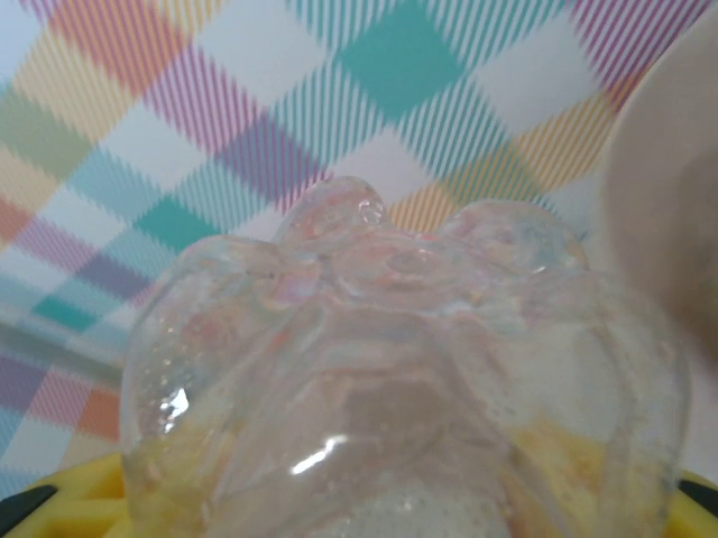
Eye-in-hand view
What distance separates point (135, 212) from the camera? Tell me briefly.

550 millimetres.

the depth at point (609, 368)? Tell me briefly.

About 200 millimetres.

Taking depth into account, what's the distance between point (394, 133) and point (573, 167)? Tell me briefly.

Around 195 millimetres, point to point.

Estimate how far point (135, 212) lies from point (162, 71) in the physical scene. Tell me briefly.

Looks like 207 millimetres.

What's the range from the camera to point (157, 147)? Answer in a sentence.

It's 472 millimetres away.

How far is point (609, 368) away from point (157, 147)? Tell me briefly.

~461 millimetres

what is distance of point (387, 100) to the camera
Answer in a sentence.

That's 417 millimetres.

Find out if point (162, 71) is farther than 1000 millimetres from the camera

No.

